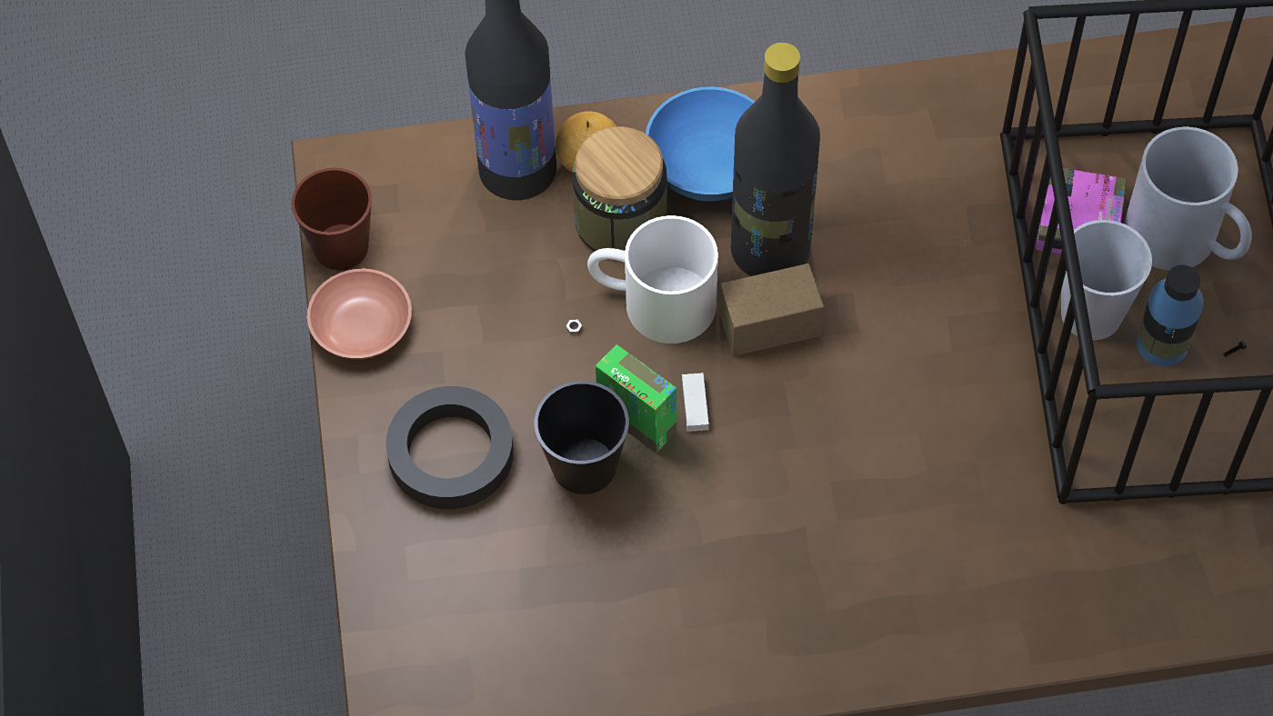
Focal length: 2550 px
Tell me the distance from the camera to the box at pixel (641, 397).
7.4 ft
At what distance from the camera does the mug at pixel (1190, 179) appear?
7.9 ft
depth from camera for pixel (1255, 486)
7.5 ft
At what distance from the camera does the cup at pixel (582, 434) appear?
7.6 ft
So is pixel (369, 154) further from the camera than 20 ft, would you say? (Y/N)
N
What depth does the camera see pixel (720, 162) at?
8.1 ft
